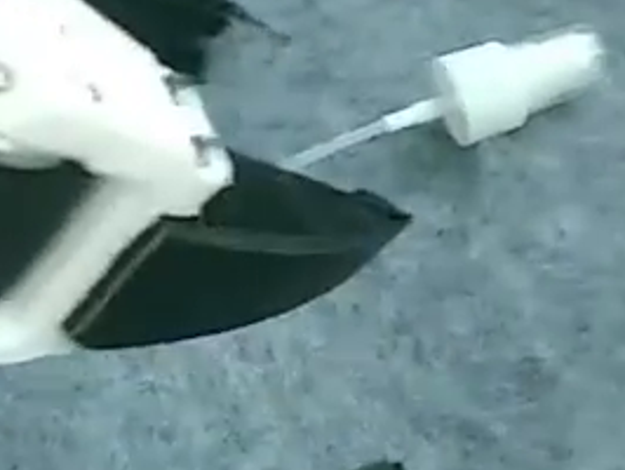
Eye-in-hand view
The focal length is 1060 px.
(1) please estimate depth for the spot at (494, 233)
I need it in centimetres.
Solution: about 25.6 centimetres
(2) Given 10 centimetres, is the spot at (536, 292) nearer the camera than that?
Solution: nope
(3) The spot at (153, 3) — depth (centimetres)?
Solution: about 18.4 centimetres
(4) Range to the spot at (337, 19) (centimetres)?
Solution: about 30.3 centimetres
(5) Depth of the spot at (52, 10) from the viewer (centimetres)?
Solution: about 12.4 centimetres
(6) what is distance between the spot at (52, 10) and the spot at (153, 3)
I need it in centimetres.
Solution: about 6.2 centimetres
